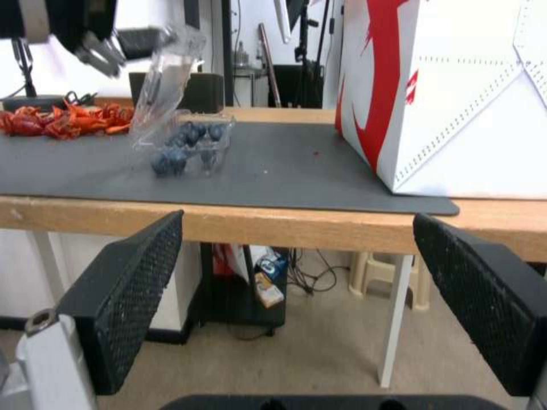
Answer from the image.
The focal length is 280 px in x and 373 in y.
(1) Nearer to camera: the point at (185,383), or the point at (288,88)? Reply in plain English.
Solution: Looks like the point at (185,383).
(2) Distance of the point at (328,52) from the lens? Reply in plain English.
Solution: It's about 2.509 metres away.
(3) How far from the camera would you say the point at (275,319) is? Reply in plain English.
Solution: I'd say 1.177 metres.
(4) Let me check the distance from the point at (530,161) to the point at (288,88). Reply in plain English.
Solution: 2.642 metres or so.
